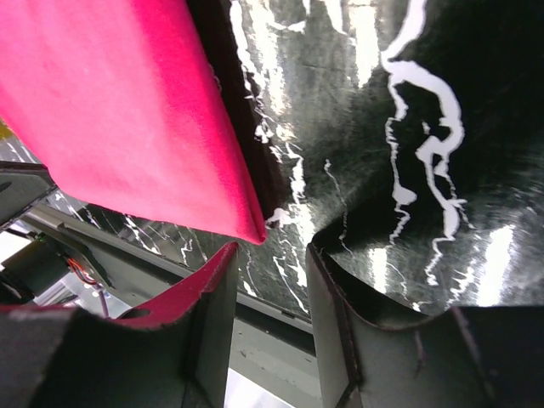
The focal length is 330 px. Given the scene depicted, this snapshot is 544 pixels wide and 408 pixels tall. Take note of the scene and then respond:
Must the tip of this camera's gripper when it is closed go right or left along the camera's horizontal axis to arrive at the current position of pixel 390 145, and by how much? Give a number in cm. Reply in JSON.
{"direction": "right", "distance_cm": 3.6}

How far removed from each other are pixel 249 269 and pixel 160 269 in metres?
0.146

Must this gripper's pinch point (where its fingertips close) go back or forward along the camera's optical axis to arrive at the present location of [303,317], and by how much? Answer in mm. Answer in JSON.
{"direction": "forward", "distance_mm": 49}

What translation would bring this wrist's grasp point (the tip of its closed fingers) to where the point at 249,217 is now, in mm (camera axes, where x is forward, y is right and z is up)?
(-10, -9, 15)

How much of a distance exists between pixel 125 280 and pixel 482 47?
399mm

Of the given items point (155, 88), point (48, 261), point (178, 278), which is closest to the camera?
point (155, 88)

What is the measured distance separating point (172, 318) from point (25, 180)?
0.831 ft

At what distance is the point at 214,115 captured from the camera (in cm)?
11.7

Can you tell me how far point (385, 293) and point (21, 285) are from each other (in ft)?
1.479

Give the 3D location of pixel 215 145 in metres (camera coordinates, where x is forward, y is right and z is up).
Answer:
(0.122, -0.022, 0.023)

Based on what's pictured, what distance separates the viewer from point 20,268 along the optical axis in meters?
0.408

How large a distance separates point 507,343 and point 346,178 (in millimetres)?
86

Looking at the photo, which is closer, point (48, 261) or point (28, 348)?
point (28, 348)

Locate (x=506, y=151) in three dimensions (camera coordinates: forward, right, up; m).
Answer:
(0.081, 0.057, 0.014)

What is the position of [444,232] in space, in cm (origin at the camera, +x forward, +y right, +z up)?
(10.6, 5.4, -0.8)

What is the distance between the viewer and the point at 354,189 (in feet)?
0.379

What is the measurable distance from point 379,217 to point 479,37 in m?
0.062

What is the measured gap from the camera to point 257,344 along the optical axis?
263 mm

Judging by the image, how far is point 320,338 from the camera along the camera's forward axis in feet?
0.350

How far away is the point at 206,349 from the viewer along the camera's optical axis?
7.9 cm

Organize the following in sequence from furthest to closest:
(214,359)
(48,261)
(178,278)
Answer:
(48,261) > (178,278) > (214,359)

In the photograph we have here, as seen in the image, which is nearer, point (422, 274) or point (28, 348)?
point (28, 348)

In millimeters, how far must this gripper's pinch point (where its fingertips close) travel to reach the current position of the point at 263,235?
8

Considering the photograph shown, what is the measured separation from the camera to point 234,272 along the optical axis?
13.1cm

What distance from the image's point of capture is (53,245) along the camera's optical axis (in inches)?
17.18

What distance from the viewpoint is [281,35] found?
3.76 inches

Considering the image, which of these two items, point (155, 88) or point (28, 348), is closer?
point (28, 348)
